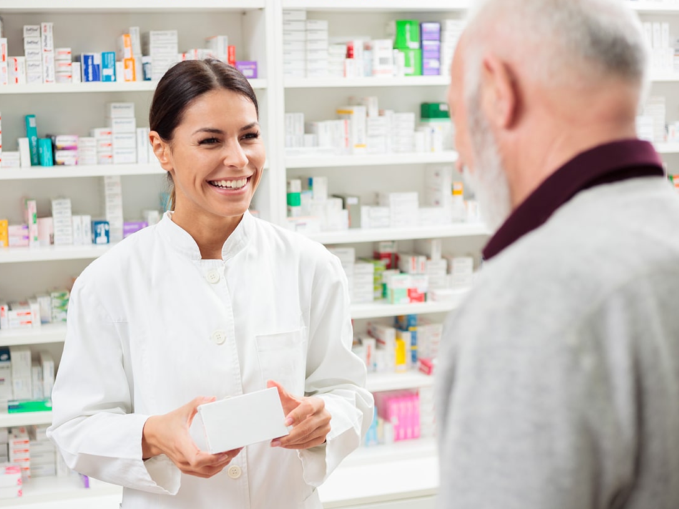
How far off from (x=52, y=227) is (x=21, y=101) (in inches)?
22.6

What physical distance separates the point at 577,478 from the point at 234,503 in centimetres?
112

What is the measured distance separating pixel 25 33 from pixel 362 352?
198 cm

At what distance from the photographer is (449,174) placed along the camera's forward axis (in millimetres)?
3757

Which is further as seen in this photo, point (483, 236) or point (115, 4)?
point (483, 236)

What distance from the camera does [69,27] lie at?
11.1ft

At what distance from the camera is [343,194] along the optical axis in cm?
385

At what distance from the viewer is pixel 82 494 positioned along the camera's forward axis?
325 cm

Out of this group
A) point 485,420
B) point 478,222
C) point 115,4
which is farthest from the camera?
point 478,222

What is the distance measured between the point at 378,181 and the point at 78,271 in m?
1.47

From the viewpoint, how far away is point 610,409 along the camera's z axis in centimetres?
61

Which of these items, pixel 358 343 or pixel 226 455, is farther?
pixel 358 343

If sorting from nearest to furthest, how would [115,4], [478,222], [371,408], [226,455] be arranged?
[226,455] < [371,408] < [115,4] < [478,222]

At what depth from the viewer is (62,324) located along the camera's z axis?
3.33m

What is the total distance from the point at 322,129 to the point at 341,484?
1547 millimetres

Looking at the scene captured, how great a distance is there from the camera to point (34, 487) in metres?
3.28

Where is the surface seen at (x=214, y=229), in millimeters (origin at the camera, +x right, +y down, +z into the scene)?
(-270, -54, 1699)

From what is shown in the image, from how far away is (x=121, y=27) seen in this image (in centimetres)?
344

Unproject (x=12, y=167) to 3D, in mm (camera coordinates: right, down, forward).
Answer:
(-1316, -351, 3170)

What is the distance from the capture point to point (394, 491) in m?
3.28

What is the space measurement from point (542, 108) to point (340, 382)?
1116mm

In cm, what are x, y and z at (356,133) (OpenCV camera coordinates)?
(8, -55, 357)

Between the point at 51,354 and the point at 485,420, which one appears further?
the point at 51,354
